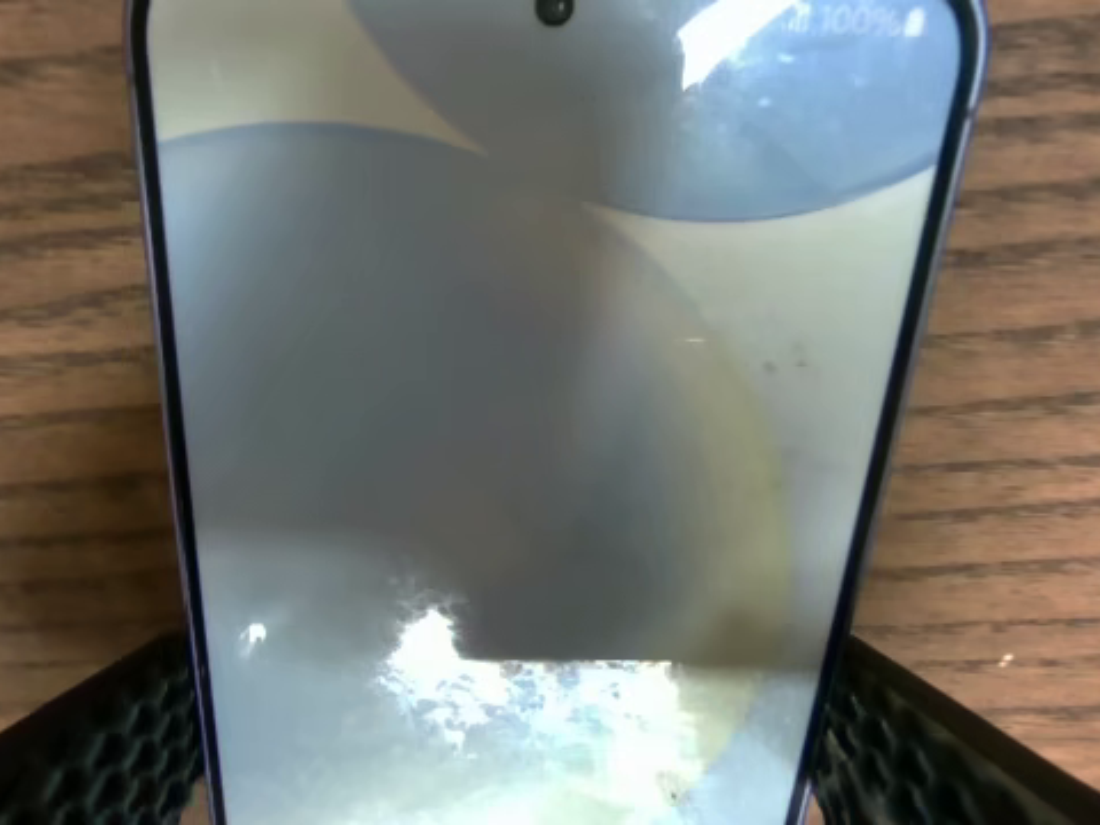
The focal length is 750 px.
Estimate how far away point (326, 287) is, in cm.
7.0
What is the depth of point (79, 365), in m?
0.083
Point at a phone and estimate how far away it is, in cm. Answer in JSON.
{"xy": [546, 225], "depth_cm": 6.8}
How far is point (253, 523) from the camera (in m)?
0.079
